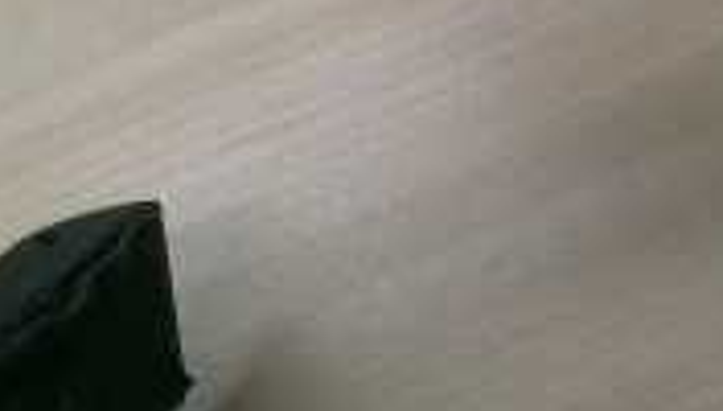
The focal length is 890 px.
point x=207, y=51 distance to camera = 12.2 cm
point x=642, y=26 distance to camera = 10.9 cm
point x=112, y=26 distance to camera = 12.7 cm
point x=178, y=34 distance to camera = 12.4 cm
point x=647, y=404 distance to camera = 9.4 cm
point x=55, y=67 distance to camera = 12.7 cm
